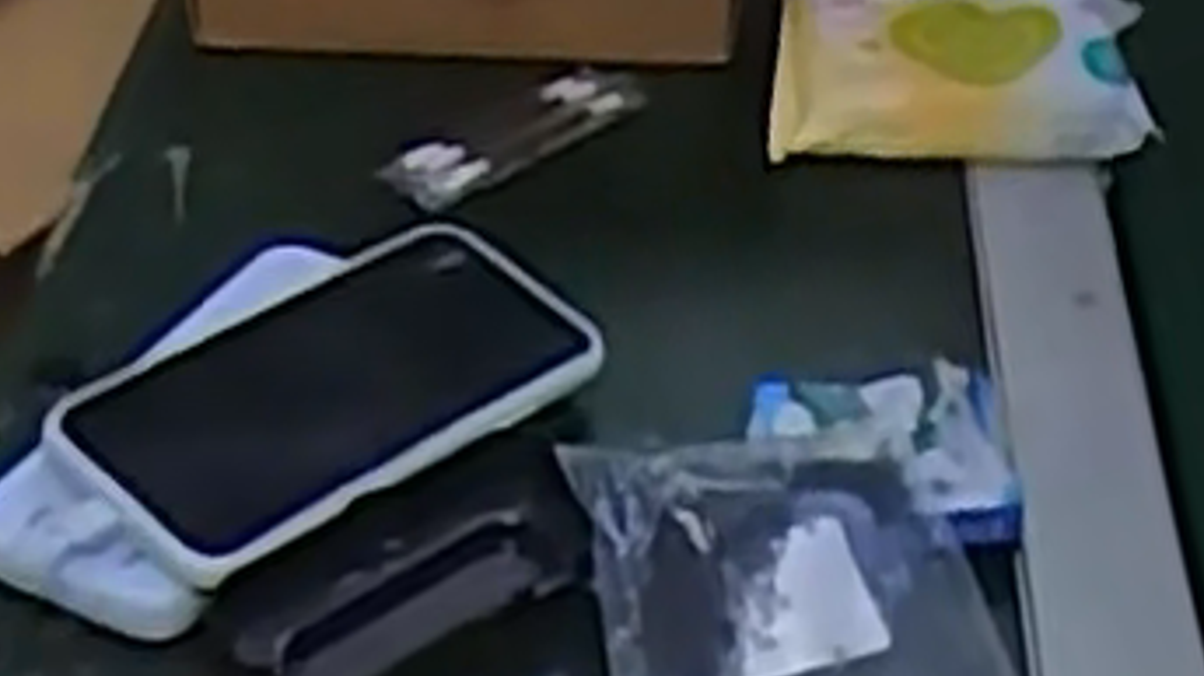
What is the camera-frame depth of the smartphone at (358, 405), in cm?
64.8
